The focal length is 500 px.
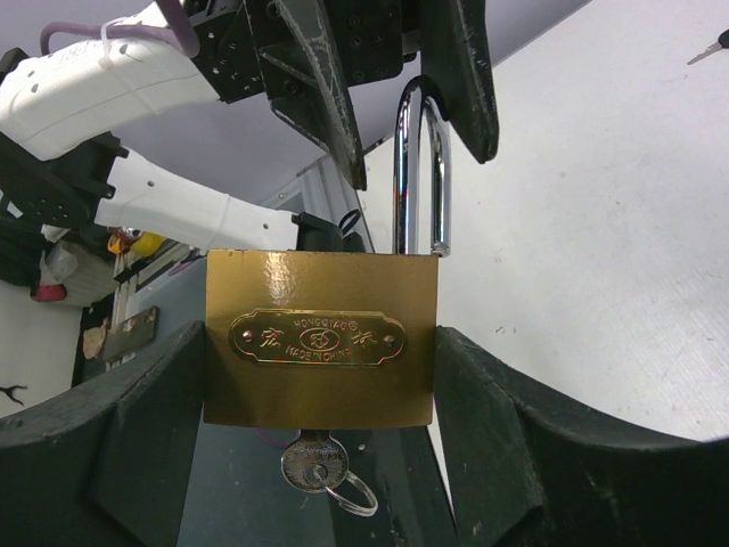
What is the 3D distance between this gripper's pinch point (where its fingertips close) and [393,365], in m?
0.024

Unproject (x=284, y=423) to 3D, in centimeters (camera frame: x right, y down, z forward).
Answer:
(-2.3, 4.2, 13.8)

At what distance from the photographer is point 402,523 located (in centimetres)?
48.7

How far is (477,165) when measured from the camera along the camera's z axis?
2.110 feet

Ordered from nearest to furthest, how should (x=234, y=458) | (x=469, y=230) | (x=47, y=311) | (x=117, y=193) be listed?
(x=117, y=193) → (x=469, y=230) → (x=234, y=458) → (x=47, y=311)

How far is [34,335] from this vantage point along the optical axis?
243.2 cm

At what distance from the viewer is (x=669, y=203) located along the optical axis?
19.40 inches

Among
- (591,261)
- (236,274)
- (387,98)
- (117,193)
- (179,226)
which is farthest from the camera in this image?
(387,98)

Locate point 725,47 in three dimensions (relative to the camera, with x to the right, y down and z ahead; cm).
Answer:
(37.1, -23.3, 53.1)

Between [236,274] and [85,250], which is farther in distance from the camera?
[85,250]

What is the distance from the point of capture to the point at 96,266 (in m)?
2.444

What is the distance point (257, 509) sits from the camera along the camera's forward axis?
1.929 ft

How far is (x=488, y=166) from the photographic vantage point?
0.634 m

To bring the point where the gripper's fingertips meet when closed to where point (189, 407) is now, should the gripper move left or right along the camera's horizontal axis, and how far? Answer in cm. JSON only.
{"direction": "left", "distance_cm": 2.9}

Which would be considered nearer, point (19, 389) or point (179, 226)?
point (179, 226)

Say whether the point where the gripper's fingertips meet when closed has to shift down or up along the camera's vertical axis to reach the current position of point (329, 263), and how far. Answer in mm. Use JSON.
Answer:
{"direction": "up", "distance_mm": 21}

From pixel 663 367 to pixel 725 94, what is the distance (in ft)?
0.947

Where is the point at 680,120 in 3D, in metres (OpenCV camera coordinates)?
(0.322, -0.157, 0.523)

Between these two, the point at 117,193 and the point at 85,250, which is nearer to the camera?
the point at 117,193

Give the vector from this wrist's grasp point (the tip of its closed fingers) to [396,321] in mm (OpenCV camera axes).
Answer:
(22, -4, -7)

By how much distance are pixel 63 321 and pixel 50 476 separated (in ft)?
9.911

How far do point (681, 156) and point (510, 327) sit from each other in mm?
236

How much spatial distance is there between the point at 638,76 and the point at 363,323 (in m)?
0.580

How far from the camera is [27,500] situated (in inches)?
2.12

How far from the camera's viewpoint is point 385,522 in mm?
497

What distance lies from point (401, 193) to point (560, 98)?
543mm

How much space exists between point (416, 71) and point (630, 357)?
494 mm
